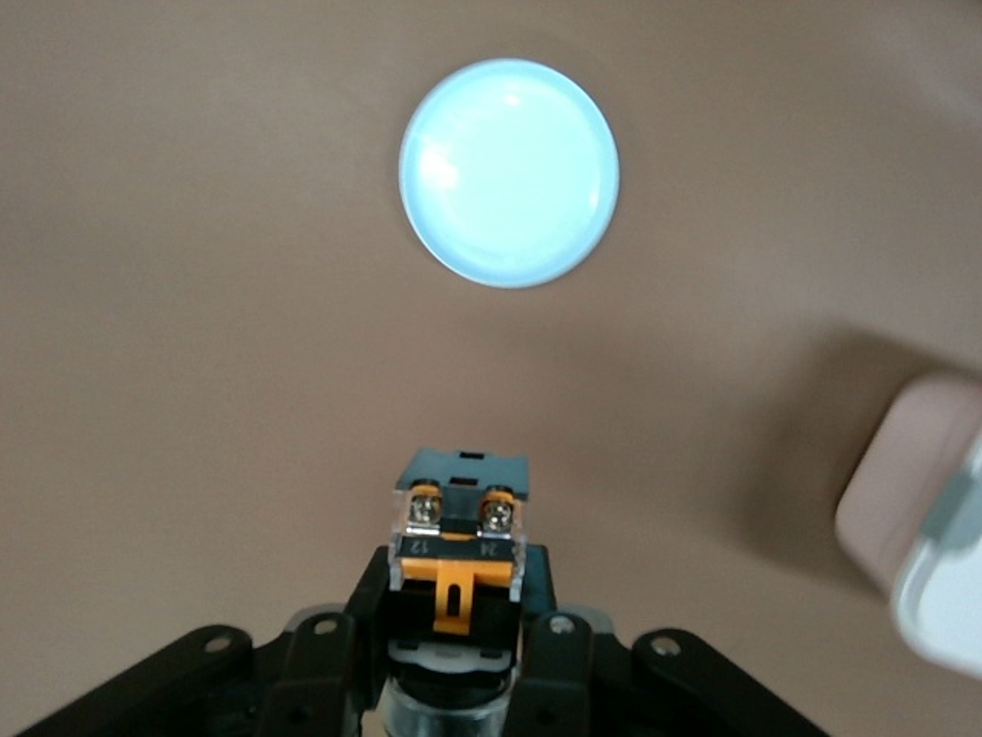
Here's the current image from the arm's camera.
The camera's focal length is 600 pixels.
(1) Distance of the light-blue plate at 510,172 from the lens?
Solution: 52.4 cm
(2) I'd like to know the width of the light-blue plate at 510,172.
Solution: 19.1 cm
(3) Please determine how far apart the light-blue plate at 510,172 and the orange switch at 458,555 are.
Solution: 45.2 cm
